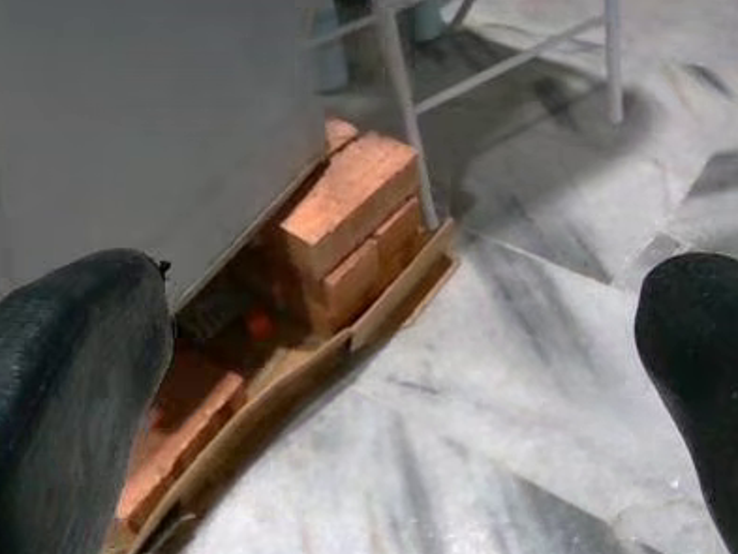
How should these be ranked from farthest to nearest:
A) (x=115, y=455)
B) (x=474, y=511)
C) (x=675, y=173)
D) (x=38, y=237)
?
(x=675, y=173) > (x=474, y=511) > (x=38, y=237) > (x=115, y=455)

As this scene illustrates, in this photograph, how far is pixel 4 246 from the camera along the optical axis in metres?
0.587

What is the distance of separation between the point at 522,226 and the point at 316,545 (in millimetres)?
542

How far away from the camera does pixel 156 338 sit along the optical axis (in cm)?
9.9

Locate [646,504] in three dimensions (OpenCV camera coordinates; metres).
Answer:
(0.303, 0.248, 0.850)

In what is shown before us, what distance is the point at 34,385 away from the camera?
66 mm

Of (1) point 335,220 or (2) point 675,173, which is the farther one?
(2) point 675,173

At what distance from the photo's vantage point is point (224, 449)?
879mm

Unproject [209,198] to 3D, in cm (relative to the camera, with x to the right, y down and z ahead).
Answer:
(-16.3, -8.1, 77.9)

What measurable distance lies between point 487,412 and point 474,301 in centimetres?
17.0

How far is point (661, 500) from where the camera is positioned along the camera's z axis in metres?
0.851

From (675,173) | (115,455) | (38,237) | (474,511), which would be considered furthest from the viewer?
(675,173)

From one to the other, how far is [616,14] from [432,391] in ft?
2.137

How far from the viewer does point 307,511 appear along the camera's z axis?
0.867m

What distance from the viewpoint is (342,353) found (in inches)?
38.01

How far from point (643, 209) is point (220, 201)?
2.135 ft

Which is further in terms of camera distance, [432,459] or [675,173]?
[675,173]

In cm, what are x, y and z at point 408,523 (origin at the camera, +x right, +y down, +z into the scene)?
(4.2, 26.9, 85.3)

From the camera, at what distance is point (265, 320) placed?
1.033 m

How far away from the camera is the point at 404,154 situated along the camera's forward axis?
0.960m

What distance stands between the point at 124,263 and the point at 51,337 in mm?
22

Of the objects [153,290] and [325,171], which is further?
[325,171]

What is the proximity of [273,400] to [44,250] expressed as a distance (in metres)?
0.374
